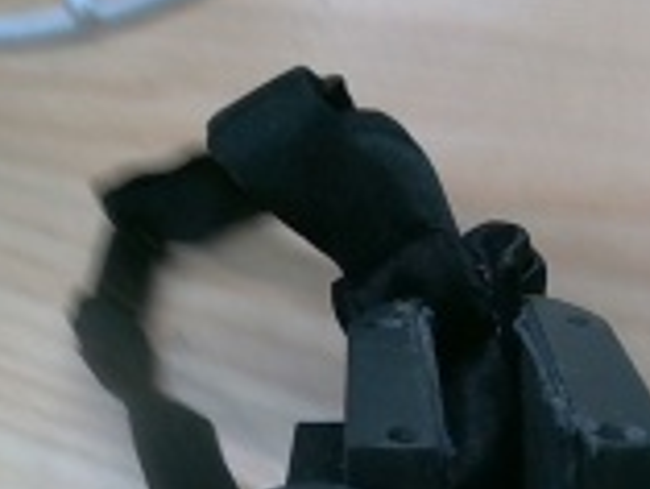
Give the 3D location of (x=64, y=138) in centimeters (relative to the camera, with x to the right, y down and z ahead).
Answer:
(-5.6, -2.2, 20.3)

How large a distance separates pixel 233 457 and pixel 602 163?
0.085m

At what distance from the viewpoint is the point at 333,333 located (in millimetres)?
151

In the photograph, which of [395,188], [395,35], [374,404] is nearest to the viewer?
[374,404]

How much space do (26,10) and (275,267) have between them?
121 mm

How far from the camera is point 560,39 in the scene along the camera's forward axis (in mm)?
188

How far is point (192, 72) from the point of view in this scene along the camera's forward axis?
0.684ft

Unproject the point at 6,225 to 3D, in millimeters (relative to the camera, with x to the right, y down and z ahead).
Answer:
(-64, -3, 189)

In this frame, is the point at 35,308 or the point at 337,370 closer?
the point at 337,370

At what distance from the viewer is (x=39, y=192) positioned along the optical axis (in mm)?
193

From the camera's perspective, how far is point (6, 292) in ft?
0.577

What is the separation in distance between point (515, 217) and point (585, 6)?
6.1 cm

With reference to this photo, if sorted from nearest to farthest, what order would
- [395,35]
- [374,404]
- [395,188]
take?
[374,404] → [395,188] → [395,35]

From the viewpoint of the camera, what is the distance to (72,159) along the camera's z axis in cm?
19.8

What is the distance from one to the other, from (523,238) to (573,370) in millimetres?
41

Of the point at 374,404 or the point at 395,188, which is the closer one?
the point at 374,404

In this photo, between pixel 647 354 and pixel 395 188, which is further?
pixel 647 354

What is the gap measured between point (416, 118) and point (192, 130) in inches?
1.88

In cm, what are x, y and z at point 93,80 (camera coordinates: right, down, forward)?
(-5.2, -3.7, 21.5)

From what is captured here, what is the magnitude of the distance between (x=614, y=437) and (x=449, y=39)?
0.137 m

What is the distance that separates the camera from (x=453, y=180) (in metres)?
0.168

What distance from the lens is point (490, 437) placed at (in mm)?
93

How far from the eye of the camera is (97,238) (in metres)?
0.180
